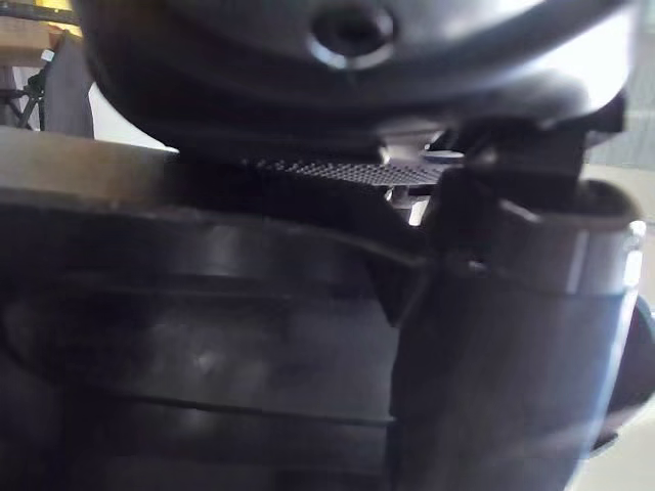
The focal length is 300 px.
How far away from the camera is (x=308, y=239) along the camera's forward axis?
7.2cm

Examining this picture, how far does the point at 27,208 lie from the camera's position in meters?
0.066

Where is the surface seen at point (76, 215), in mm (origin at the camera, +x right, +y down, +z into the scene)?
(-62, -11, 71)

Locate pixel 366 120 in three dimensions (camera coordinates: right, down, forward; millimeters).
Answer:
(4, -21, 45)

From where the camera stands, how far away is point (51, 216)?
7.2cm

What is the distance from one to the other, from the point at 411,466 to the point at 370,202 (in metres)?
0.062

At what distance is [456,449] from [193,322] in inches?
2.98

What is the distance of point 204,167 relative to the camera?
6.1cm

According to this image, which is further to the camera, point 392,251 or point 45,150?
point 45,150

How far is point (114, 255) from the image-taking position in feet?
0.262

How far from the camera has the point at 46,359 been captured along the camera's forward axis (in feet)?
0.313

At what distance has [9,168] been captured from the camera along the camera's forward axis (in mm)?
62

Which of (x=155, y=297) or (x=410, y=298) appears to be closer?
(x=410, y=298)

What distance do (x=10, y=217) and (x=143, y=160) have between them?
0.132 ft

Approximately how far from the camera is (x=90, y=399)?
0.101 m

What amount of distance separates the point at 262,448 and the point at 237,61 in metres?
0.112

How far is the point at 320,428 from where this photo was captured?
4.04 inches

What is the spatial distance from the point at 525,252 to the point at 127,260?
91 mm

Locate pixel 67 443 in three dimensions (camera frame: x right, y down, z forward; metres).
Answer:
(-0.095, 0.063, 0.103)

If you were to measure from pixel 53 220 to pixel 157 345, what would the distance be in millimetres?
43

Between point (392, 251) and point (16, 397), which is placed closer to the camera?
point (392, 251)
